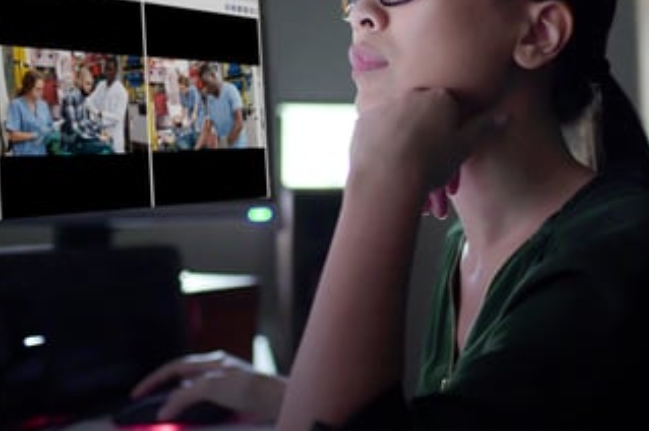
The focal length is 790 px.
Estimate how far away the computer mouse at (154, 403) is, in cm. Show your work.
Opposite edges: (113, 415), (234, 414)
True size ≈ 11.1 cm
Size in the image = √((234 − 113)² + (415 − 414)²) = 121 px
Depth = focal length × true size ÷ size in the image = 790 × 11.1 ÷ 121 = 72.5 cm
